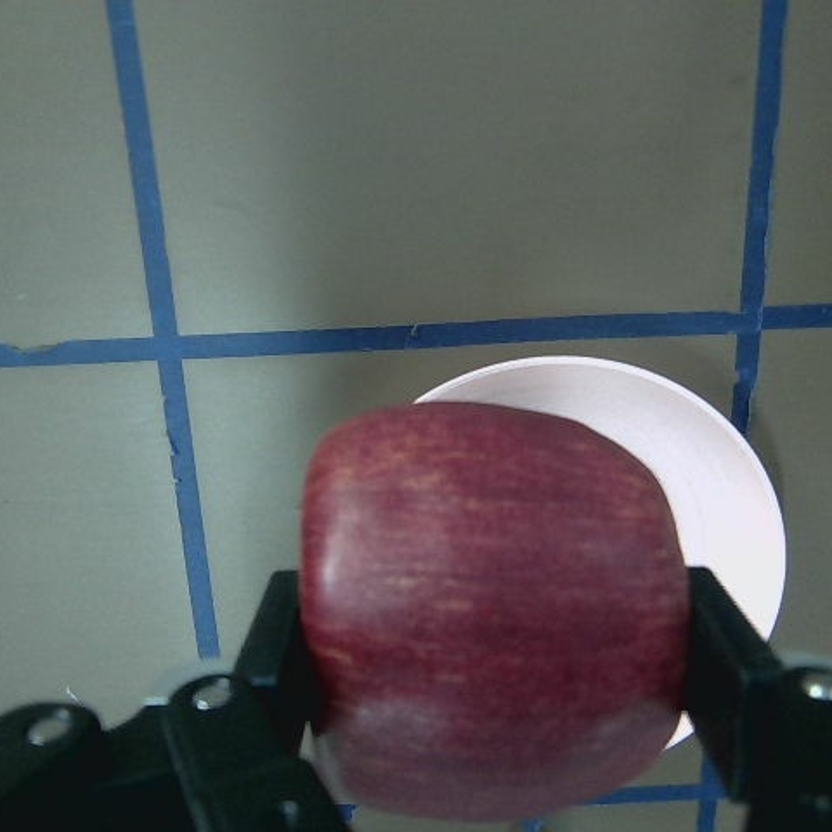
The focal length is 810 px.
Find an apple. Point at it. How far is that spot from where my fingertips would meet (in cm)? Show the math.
Where the fingertips would meet: pixel (490, 609), depth: about 15.9 cm
Apple: pixel (493, 581), depth: about 12.4 cm
Forward = object depth - fingertip depth = 12.4 - 15.9 = -3.5 cm
Right of the fingertips: about -0.2 cm
Down from the fingertips: about -1.3 cm
Straight-line distance = sqrt(forward^2 + right^2 + down^2) = sqrt((-3.5)^2 + (-0.2)^2 + (-1.3)^2) = 3.7 cm
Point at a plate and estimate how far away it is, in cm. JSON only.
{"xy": [716, 484], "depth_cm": 34.4}
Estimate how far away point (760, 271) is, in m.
0.332
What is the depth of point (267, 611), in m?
0.134
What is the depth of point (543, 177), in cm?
31.9
